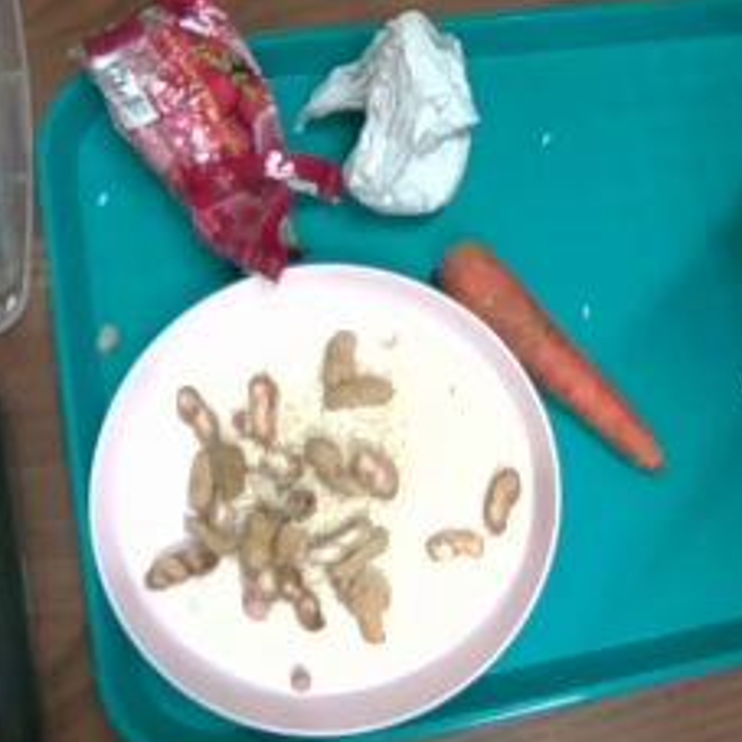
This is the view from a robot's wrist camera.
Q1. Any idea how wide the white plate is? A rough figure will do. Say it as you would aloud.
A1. Nineteen centimetres.

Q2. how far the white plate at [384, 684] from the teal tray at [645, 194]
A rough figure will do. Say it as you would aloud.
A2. Twenty-five centimetres.

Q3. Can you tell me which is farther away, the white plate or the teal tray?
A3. The teal tray.

